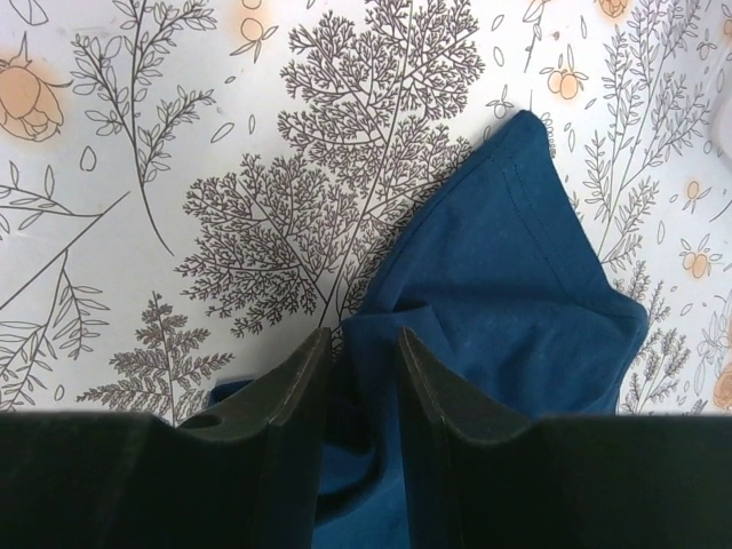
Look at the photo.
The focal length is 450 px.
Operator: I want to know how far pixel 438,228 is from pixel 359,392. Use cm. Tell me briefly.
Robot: Estimated: 6.6 centimetres.
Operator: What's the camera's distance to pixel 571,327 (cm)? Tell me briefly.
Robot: The depth is 17.9 centimetres.
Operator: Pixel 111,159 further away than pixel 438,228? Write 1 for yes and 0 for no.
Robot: 0
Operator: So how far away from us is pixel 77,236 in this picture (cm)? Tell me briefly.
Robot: I'd say 13.2 centimetres.
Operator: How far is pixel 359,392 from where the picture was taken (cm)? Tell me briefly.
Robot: Approximately 15.0 centimetres.
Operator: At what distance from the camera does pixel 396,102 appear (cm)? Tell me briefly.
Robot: 16.1 centimetres from the camera.
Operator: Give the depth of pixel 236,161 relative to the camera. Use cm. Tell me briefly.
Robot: About 14.4 centimetres from the camera.
